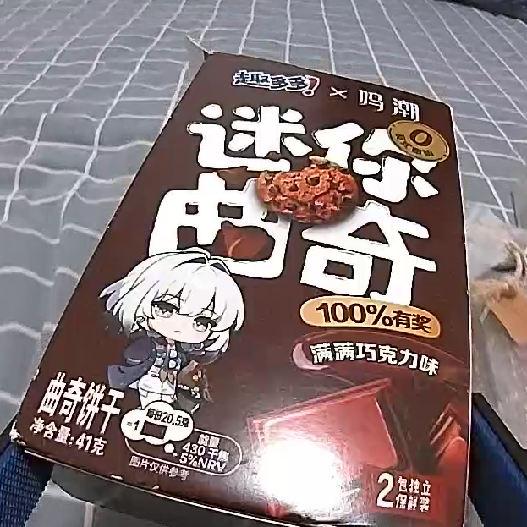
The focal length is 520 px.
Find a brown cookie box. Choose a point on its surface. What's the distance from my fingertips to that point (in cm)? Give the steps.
Where the fingertips would meet: at (248, 407), depth: about 13.1 cm
Brown cookie box: at (295, 299), depth: about 11.2 cm
Forward = object depth - fingertip depth = 11.2 - 13.1 = -1.9 cm
Right of the fingertips: about 1.0 cm
Down from the fingertips: about -2.9 cm
Distance = sqrt(forward^2 + right^2 + down^2) = sqrt((-1.9)^2 + 1.0^2 + (-2.9)^2) = 3.6 cm
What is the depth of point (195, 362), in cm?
10.1
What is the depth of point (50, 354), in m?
0.100
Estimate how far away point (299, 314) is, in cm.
11.0
